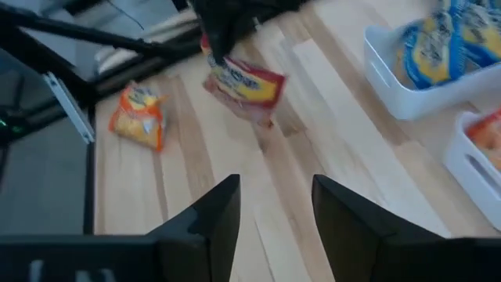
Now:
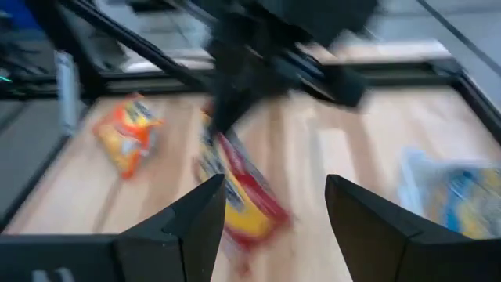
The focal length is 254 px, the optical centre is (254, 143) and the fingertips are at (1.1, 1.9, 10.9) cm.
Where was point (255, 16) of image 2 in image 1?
out of view
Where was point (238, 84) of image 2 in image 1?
[221, 24]
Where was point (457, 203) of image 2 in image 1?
[412, 51]
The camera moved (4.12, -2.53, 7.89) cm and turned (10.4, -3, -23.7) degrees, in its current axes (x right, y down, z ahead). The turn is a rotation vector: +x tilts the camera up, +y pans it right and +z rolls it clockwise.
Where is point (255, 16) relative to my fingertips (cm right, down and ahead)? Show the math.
Same point in image 1: out of view, so can't triangulate
Depth ≈ 16.6 cm
Right of the camera = (x − centre x) × depth / focal length = (255 − 254) × 16.6 / 254 = 0.1 cm
Down from the camera = (y − centre y) × depth / focal length = (16 − 143) × 16.6 / 254 = -8.3 cm
From the fingertips = (right, down, depth) − fingertips = (0.1, -8.3, 16.6) − (1.1, 1.9, 10.9) = (-1.0, -10.2, 5.7) cm
Between the fingers? no
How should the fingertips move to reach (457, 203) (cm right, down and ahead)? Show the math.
Same point in image 1: (412, 51)
Lens distortion: small
Without the rotation = (412, 51) rotated by (-10.4, 3, 23.7) degrees = (441, 170)
Disparity in y = 170 − 203 = -33 px
Pixels from centre = 170 − 143 = 27 px
Depth = (focal length × move down − pixels from centre × move ahead) / disparity = (254 × (-2.53) − 27 × 7.89) / (-33) = (-642.62 − 213.03) / (-33) = -855.65 / (-33) = 25.9 cm
Right of the camera ≈ 21.0 cm
Down from the camera ≈ 6.2 cm
From the fingertips = (right, down, depth) − fingertips = (21.0, 6.2, 25.9) − (1.1, 1.9, 10.9) = (19.9, 4.3, 15.0) cm
Between the fingers? no
